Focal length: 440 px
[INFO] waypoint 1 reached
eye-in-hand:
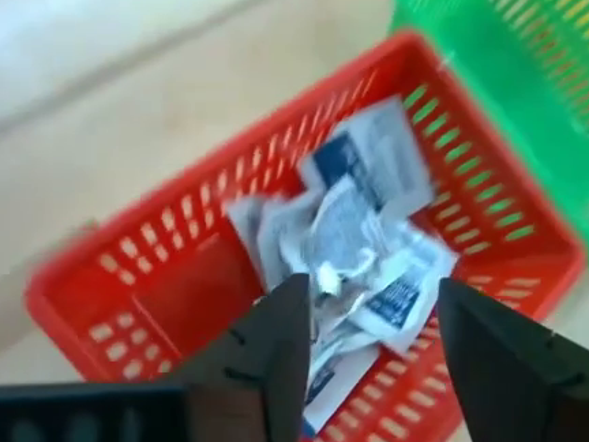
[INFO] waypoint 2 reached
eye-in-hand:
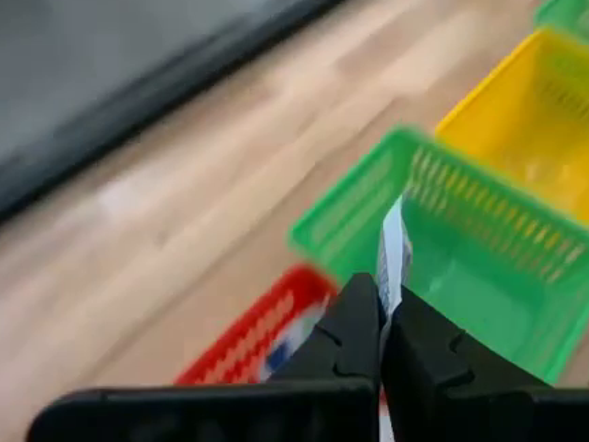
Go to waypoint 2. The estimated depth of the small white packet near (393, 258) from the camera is 10.7cm.
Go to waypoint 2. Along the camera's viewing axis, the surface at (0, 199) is 33.3cm out.
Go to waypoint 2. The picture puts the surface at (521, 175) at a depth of 32.0cm.
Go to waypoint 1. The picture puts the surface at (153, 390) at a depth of 3.7cm.
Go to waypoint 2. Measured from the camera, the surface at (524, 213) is 24.9cm away.
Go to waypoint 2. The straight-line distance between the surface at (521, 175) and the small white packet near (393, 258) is 26.4cm.
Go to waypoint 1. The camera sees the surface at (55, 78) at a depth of 18.5cm.
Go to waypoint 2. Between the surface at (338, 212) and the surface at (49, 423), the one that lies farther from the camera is the surface at (338, 212).
